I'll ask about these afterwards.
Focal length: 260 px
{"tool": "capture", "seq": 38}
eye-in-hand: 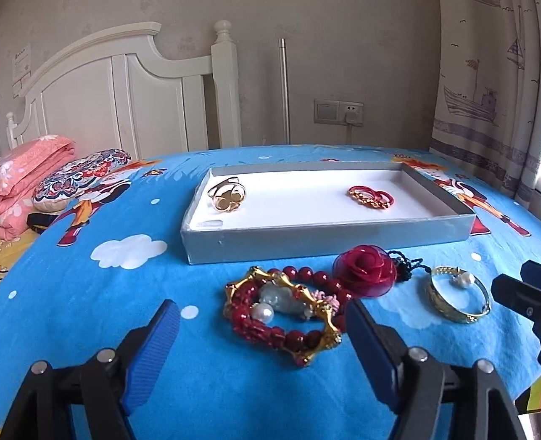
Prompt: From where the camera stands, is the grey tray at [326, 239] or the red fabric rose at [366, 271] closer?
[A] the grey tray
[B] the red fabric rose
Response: B

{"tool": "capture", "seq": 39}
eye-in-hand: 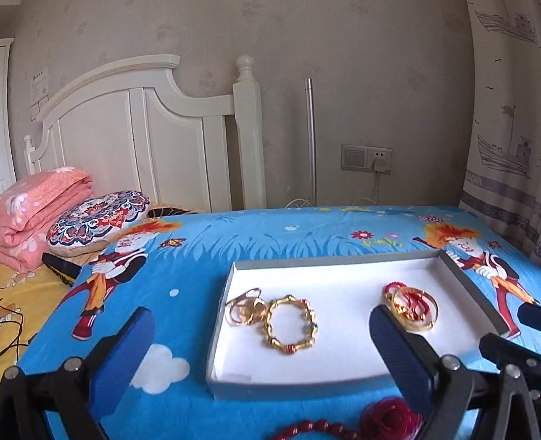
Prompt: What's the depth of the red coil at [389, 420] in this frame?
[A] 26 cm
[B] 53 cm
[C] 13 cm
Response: C

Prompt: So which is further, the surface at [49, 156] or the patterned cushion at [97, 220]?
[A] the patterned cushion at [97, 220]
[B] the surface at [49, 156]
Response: B

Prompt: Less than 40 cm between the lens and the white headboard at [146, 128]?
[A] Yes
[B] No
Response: B

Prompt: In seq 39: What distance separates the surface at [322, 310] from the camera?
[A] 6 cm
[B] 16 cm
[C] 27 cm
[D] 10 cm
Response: C

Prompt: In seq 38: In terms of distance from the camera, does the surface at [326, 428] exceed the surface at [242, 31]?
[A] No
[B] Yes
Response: A

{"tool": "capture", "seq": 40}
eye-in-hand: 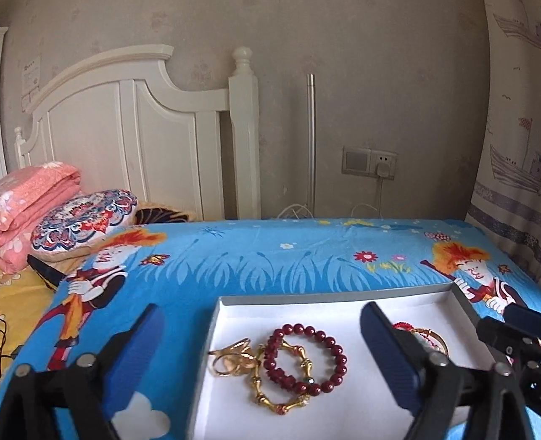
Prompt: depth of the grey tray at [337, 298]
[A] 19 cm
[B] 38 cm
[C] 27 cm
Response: C

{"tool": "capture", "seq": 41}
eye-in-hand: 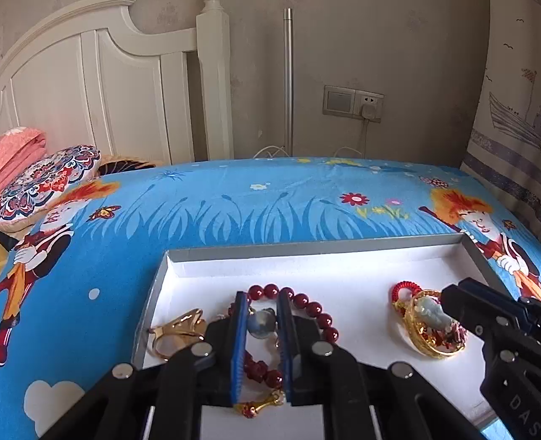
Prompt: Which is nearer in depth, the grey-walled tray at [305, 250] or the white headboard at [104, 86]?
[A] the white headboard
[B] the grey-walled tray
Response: B

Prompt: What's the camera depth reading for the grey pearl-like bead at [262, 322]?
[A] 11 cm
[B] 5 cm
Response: A

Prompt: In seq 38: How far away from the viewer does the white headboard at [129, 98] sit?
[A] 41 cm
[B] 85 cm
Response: B

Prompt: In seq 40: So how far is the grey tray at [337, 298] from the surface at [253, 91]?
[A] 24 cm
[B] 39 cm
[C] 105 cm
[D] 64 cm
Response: D

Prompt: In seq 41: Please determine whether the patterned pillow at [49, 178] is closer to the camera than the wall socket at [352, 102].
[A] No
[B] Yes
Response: B

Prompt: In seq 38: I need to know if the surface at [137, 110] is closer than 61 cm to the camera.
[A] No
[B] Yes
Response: A

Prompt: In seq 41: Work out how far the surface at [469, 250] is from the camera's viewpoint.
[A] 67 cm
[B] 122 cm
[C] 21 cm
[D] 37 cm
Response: C

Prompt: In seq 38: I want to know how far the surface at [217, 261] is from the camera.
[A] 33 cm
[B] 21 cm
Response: B

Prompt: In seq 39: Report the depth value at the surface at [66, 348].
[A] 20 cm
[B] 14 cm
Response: A

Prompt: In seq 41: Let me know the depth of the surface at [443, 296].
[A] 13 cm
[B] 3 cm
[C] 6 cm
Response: A

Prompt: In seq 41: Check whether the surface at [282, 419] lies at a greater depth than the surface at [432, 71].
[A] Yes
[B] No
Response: B

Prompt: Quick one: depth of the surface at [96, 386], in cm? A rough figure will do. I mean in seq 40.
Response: 6 cm

